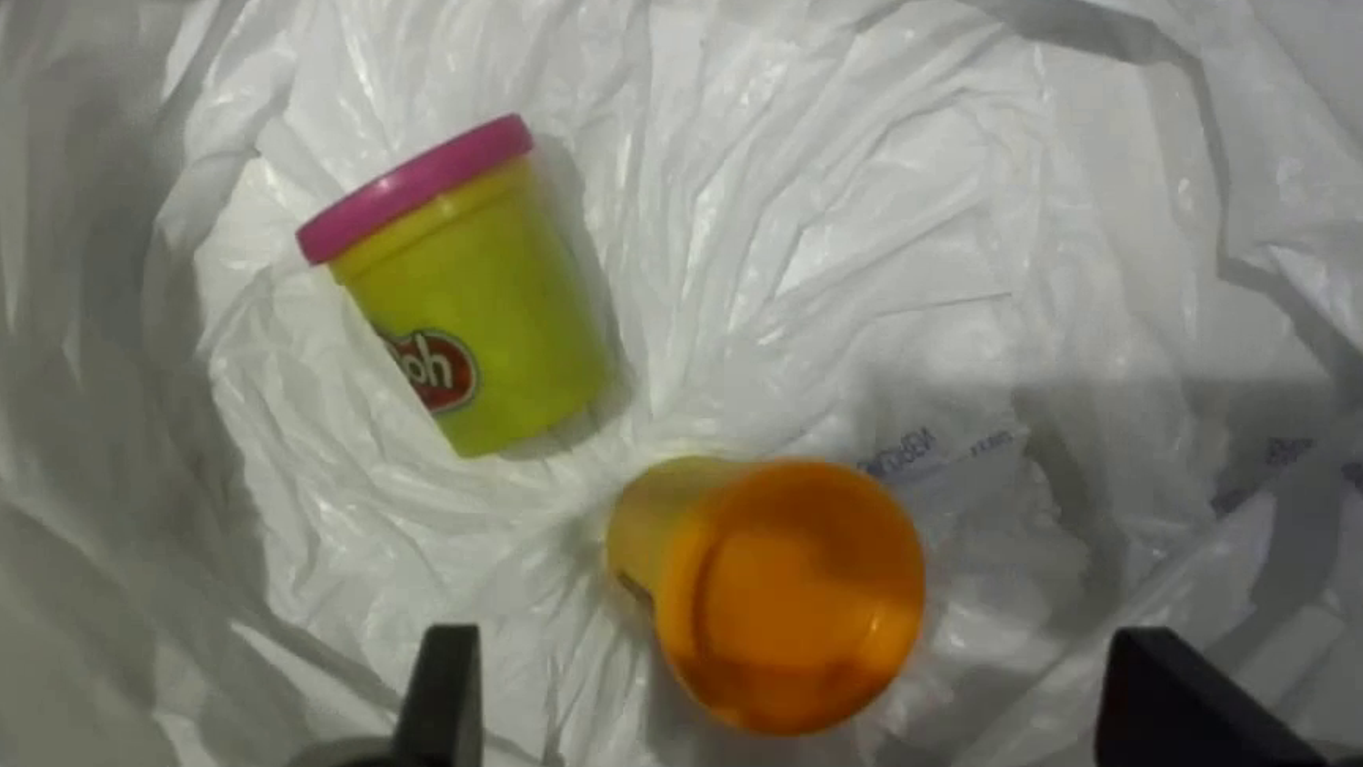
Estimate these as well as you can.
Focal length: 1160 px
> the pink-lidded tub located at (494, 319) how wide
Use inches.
1.6 inches.
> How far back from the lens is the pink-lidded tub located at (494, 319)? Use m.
0.216 meters.
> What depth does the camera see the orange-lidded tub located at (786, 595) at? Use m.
0.204 meters.
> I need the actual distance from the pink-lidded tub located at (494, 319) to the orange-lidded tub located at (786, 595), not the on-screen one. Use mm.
74 millimeters.
